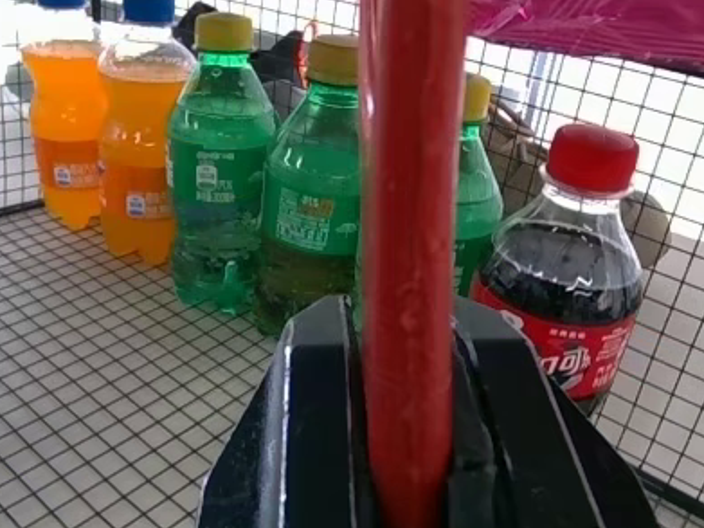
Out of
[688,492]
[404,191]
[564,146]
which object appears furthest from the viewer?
[688,492]

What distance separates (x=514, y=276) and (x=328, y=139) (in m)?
0.120

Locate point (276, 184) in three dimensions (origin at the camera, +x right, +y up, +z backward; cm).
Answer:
(-3.8, 4.0, -35.2)

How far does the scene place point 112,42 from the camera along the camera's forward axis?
1.349 ft

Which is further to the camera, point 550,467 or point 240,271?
point 240,271

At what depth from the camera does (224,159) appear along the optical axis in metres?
0.378

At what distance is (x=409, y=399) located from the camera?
0.060 m

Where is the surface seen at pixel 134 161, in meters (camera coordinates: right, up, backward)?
(-0.134, 0.064, -0.430)

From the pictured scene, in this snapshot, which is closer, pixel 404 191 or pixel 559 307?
pixel 404 191

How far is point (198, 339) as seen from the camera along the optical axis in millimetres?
398

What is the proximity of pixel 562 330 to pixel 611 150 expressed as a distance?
2.54 inches

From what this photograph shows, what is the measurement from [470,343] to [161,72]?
0.369 metres

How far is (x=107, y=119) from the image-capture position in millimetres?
425

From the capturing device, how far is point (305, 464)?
0.061 m

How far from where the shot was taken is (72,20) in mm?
421

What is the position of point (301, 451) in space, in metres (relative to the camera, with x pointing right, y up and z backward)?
(-0.004, -0.016, -0.062)

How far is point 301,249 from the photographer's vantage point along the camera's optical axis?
35.9 cm

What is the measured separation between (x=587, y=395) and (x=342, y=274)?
0.458 feet

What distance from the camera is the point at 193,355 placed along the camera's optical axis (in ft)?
1.261

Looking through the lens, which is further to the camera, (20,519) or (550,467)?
(20,519)

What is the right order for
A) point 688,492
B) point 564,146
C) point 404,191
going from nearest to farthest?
point 404,191, point 564,146, point 688,492

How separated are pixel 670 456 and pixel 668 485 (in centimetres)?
2.4

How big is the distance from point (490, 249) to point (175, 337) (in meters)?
0.198
